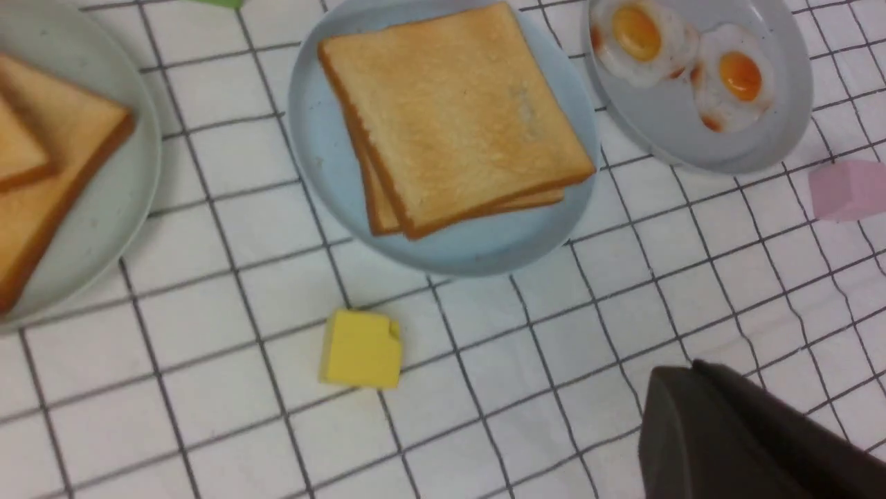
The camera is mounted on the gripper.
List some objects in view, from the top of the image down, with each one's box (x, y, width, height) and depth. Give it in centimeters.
1. light blue plate: [289, 0, 313, 277]; 36.9 cm
2. gray plate: [583, 0, 230, 174]; 42.8 cm
3. fried egg: [590, 0, 109, 88]; 42.8 cm
4. gray plate: [0, 0, 161, 330]; 31.0 cm
5. toasted bread slice: [318, 2, 277, 237]; 32.9 cm
6. fried egg: [690, 24, 85, 108]; 45.0 cm
7. toasted bread slice: [0, 54, 135, 261]; 29.2 cm
8. toasted bread slice: [0, 94, 53, 99]; 26.7 cm
9. toasted bread slice: [345, 117, 219, 119]; 33.1 cm
10. pink block: [809, 160, 77, 61]; 42.9 cm
11. yellow block: [320, 310, 81, 78]; 29.6 cm

